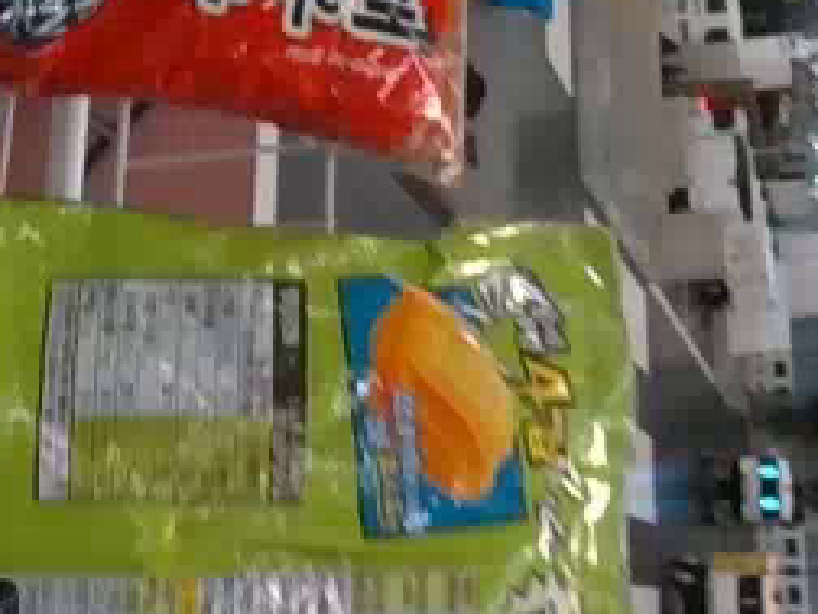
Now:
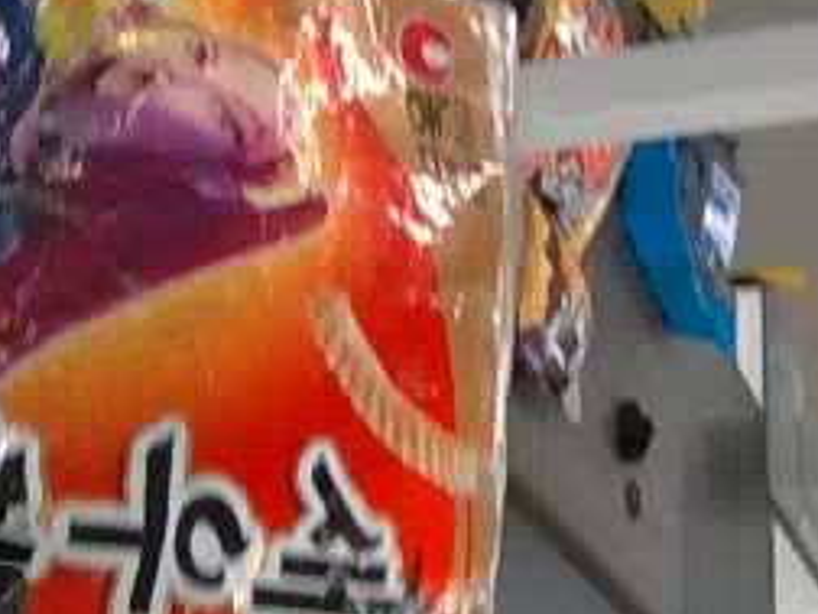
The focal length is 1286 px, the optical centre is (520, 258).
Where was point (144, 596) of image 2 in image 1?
[299, 14]
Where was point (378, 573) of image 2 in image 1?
[412, 14]
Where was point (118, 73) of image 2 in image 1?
out of view
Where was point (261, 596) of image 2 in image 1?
[356, 19]
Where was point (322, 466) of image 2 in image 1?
out of view
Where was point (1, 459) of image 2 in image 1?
out of view
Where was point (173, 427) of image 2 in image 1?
out of view
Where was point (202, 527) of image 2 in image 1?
out of view
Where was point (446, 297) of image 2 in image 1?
out of view
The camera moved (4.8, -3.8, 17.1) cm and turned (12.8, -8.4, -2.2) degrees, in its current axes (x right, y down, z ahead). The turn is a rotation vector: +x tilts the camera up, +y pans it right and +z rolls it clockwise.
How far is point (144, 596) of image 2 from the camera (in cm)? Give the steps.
In image 1: (299, 14)
Lens distortion: small
Corrected for the turn = (299, 14) rotated by (-12.8, 8.4, 2.2) degrees = (496, 301)
Shift in x = 496 - 144 = 352 px
Pixels from centre = 496 - 520 = -24 px
Depth = (focal length * move right - pixels from centre * move ahead) / shift = (1286 * 4.8 - (-24) * 17.1) / 352 = (6172.8 - (-410.4)) / 352 = 6583.2 / 352 = 18.7 cm
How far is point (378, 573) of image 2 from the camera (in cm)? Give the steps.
In image 1: (412, 14)
Lens distortion: small
Corrected for the turn = (412, 14) rotated by (-12.8, 8.4, 2.2) degrees = (606, 304)
Shift in y = 304 - 573 = -269 px
Pixels from centre = 304 - 258 = 46 px
Depth = (focal length * move down - pixels from centre * move ahead) / shift = (1286 * (-3.8) - 46 * 17.1) / (-269) = (-4886.8 - 786.6) / (-269) = -5673.4 / (-269) = 21.1 cm
